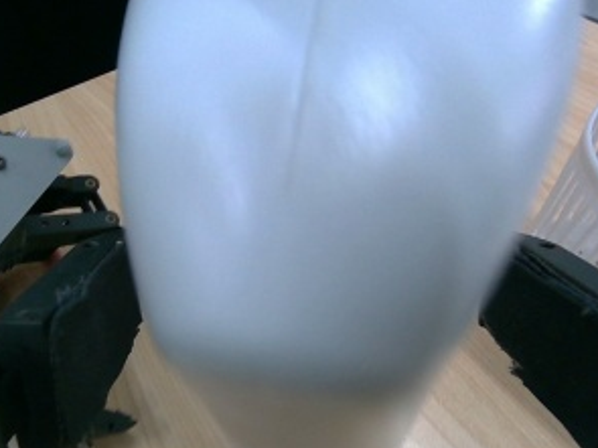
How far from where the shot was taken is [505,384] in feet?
0.703

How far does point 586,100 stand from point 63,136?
0.408m

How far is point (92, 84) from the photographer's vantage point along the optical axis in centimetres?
38.2

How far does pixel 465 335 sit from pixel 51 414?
208 mm

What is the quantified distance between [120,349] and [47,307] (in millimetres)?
21

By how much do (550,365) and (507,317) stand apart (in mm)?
12

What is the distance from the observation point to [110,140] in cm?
33.3

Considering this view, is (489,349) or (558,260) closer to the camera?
(558,260)

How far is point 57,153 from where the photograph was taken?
0.157 meters

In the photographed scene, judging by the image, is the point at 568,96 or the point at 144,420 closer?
the point at 144,420

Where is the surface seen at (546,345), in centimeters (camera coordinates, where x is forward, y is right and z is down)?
(8.2, 4.4, 2.2)

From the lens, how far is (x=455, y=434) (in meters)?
0.200

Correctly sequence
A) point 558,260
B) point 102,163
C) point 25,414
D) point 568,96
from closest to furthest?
point 25,414
point 558,260
point 102,163
point 568,96

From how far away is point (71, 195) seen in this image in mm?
219

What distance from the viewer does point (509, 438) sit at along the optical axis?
0.199m

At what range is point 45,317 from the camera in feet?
0.204

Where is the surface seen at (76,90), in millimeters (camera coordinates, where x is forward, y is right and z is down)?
(376, -197, -118)
